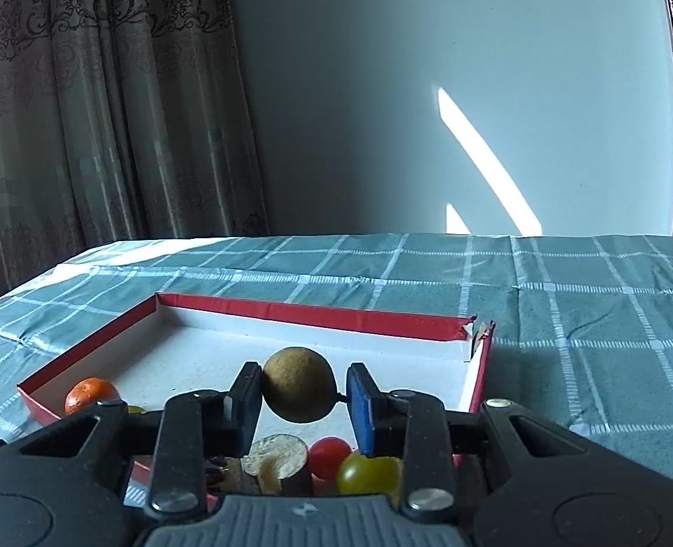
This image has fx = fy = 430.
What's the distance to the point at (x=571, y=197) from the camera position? 0.907 meters
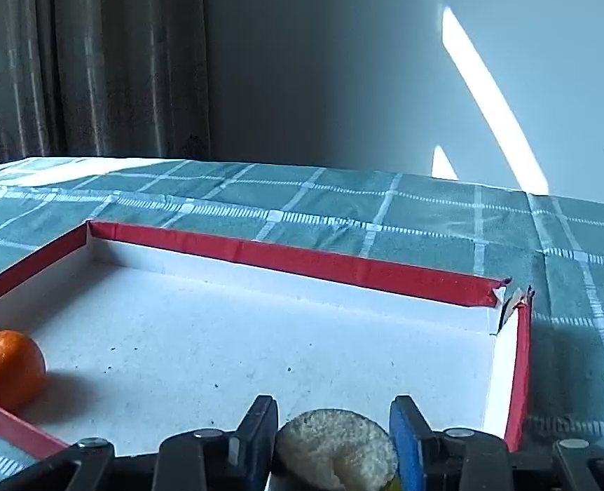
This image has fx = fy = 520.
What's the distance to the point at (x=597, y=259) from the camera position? 0.397 meters
